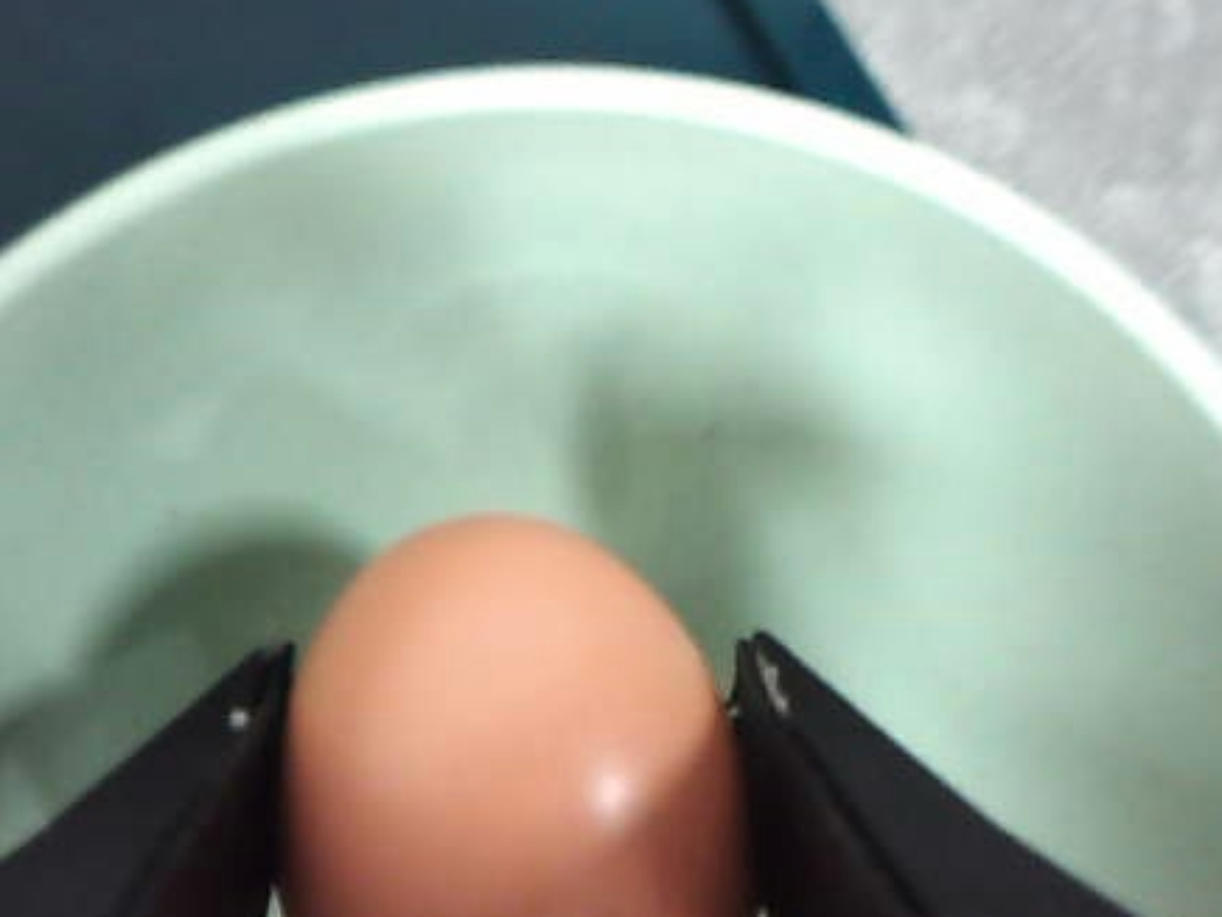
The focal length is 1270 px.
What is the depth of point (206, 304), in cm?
11.5
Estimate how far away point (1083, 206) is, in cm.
17.8
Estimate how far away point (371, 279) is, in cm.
12.2
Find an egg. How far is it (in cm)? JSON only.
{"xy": [511, 865], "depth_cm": 9.9}
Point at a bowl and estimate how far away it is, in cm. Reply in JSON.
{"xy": [718, 326], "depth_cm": 12.9}
